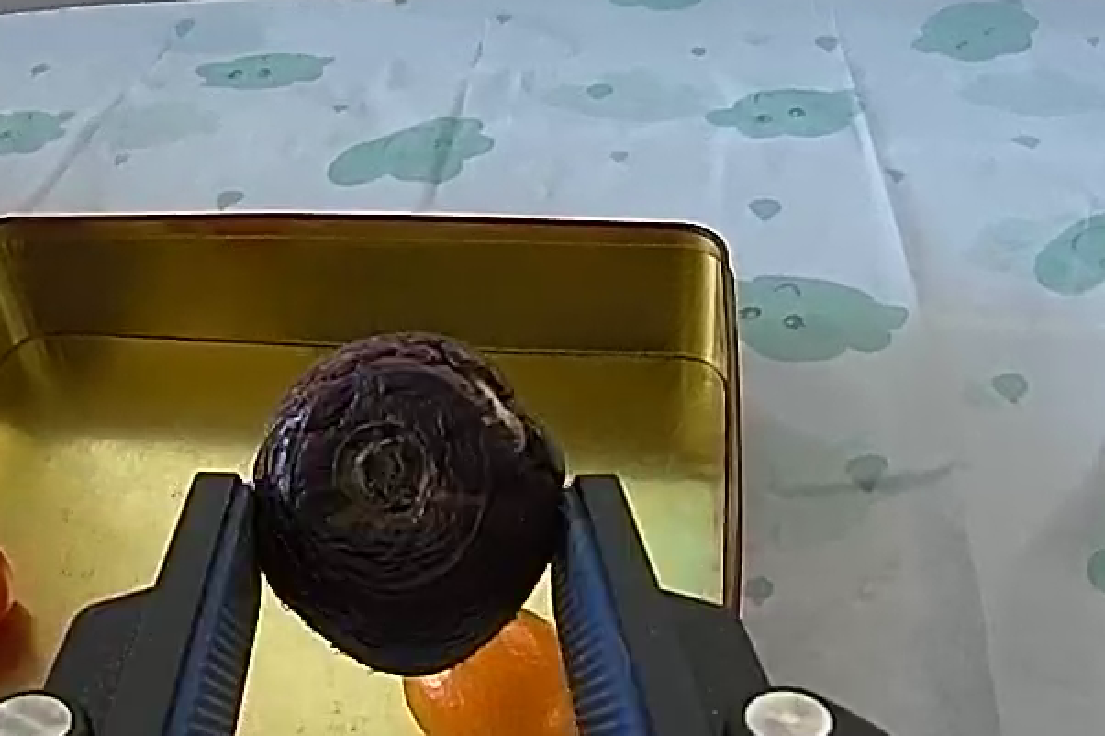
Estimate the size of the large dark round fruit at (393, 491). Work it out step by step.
Physical span ≈ 3.3 cm
Endpoints: (290, 388), (515, 612)
Span in the image = √((515 - 290)² + (612 - 388)²) = 317 px
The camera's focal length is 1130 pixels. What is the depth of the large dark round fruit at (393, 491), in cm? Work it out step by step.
Distance = focal length · physical span / span in the image = 1130 · 3.3 / 317 = 11.8 cm
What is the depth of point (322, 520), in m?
0.11
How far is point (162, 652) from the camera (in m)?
0.08
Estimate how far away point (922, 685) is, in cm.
22.2
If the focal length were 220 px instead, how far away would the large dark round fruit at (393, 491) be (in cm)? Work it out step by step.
Distance = focal length · physical span / span in the image = 220 · 3.3 / 317 = 2.3 cm
